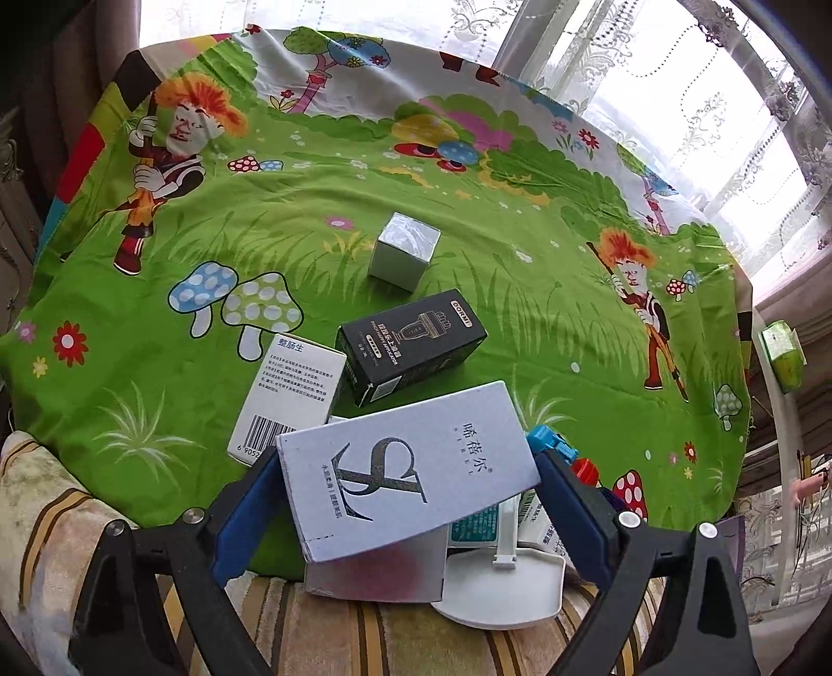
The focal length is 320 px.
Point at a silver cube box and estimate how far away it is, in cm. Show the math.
Location: (404, 250)
Opposite edges: (377, 241), (429, 263)
Span in pixels = √((429 − 377)² + (263 − 241)²) = 56 px
True span ≈ 4.0 cm
Depth = focal length × true span / span in pixels = 320 × 4.0 / 56 = 22.9 cm
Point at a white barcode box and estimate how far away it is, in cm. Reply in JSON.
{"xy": [289, 395], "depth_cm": 14.2}
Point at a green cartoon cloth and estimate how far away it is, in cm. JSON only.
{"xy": [520, 291], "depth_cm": 27.8}
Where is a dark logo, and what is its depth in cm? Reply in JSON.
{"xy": [404, 469], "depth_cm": 9.4}
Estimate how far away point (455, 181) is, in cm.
34.6
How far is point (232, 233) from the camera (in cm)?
22.1
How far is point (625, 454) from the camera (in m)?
0.233
